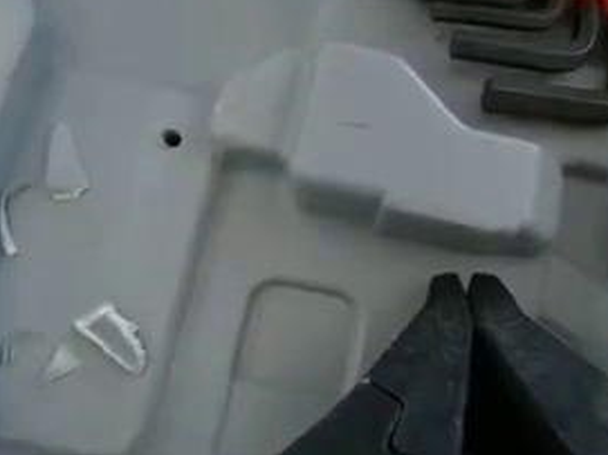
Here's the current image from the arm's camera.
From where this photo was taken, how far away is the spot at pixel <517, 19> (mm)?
113 millimetres.
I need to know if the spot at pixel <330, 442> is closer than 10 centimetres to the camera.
yes
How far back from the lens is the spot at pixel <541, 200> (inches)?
4.0 inches.
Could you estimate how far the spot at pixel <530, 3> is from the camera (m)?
Maybe 0.114 metres.
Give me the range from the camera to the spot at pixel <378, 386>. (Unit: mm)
Around 75 millimetres.
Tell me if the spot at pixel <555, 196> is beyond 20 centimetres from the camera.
no
